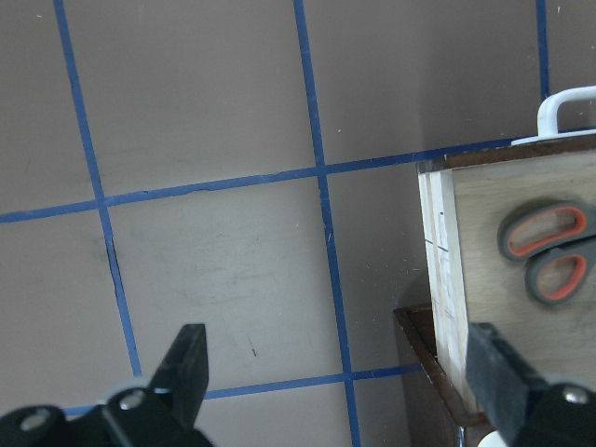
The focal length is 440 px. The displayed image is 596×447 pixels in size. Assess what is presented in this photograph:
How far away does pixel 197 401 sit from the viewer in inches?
5.20

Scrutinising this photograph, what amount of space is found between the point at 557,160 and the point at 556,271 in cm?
8.8

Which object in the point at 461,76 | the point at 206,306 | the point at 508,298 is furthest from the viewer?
the point at 206,306

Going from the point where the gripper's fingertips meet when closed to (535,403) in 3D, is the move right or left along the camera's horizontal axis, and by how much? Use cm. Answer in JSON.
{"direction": "right", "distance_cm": 4.2}

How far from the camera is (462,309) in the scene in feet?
0.998

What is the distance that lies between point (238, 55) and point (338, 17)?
0.350 feet

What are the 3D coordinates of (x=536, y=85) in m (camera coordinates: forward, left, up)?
(0.444, -0.237, 0.141)

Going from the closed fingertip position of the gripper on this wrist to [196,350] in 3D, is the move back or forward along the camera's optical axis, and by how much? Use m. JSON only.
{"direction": "back", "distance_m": 0.027}

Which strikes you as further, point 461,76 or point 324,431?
point 324,431

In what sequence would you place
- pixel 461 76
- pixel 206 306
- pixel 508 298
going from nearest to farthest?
1. pixel 508 298
2. pixel 461 76
3. pixel 206 306

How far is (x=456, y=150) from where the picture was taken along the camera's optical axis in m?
0.453

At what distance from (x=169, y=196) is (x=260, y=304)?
0.152 metres

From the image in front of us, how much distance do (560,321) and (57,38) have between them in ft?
1.757

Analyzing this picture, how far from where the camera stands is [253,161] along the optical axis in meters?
0.455

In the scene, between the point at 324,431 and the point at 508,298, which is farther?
the point at 324,431

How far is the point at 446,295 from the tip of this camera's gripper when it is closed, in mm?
185

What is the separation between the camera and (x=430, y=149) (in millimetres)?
453

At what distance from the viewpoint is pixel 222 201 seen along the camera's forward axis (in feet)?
1.515

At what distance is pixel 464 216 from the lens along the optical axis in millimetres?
345

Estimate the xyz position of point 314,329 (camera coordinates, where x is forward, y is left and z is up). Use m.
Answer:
(0.482, -0.010, -0.118)

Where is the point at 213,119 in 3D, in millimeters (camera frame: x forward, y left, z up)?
(449, 94, 107)

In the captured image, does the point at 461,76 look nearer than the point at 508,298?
No

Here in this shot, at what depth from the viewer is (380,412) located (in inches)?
19.55

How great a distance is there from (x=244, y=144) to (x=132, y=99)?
0.403 feet

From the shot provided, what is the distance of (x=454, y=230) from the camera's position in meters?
0.298

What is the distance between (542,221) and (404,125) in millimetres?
169

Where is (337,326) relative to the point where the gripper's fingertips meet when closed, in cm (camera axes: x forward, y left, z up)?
(32.3, -2.4, -7.6)
